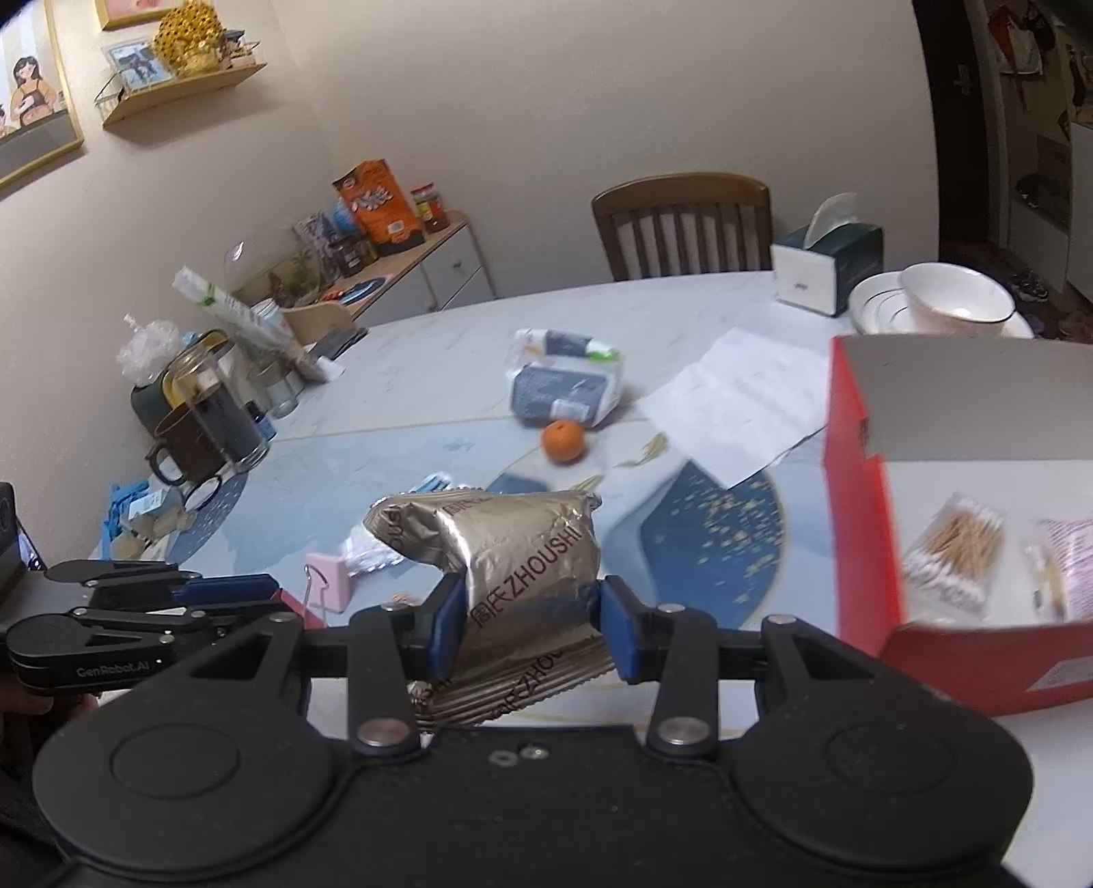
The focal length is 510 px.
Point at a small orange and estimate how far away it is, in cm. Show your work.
Location: (563, 439)
Edge pixels: (541, 441), (584, 441)
Size in the image = 584 - 541 = 43 px
Actual size: about 3.6 cm
Distance = focal length * actual size / size in the image = 510 * 3.6 / 43 = 42.7 cm
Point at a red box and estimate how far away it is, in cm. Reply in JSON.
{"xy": [931, 417], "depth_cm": 28.2}
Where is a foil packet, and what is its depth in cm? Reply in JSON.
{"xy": [525, 550], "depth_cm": 14.8}
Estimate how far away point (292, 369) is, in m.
0.732
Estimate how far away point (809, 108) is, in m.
0.844
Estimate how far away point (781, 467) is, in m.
0.355
